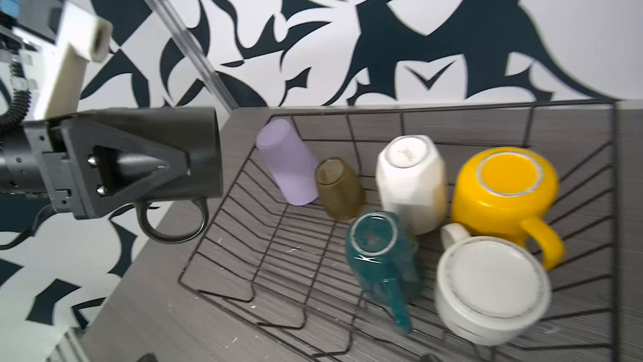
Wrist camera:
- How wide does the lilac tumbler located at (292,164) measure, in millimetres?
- Approximately 73 mm.
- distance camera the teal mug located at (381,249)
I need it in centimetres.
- Approximately 26.4 cm.
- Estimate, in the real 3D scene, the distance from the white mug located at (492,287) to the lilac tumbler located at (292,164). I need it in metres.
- Approximately 0.295 m.
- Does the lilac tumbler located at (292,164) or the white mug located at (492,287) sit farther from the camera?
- The lilac tumbler.
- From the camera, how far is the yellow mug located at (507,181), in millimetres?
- Approximately 256 mm.
